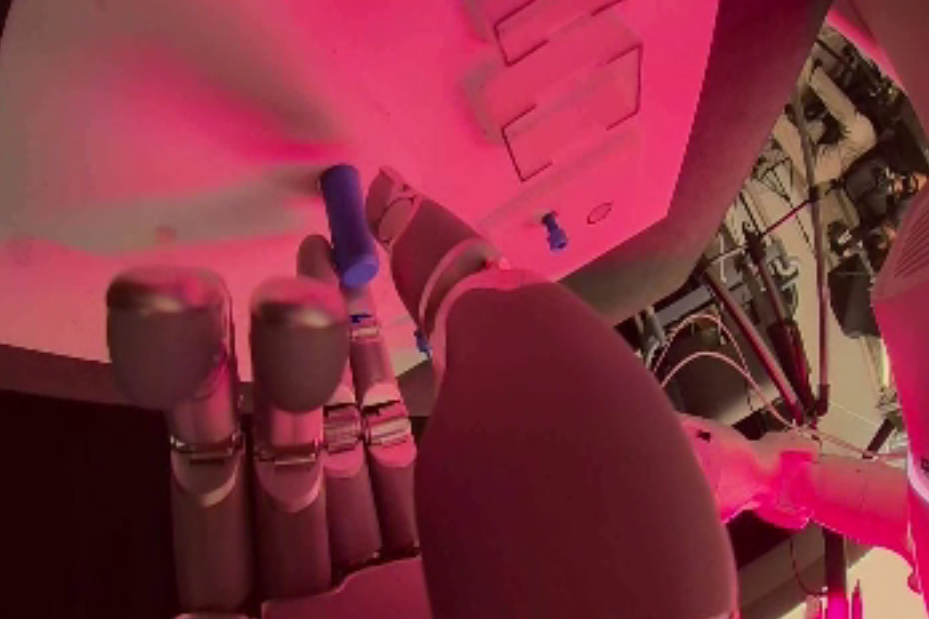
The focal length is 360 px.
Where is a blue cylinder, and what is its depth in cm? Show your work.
Pixel: (345, 201)
Endpoints: (334, 166), (361, 283)
Span in the image = √((361 - 334)² + (283 - 166)²) = 120 px
Real span ≈ 4.1 cm
Depth = focal length · real span / span in the image = 360 · 4.1 / 120 = 12.3 cm
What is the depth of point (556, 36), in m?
0.109
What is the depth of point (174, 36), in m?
0.068
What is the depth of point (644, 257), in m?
0.404
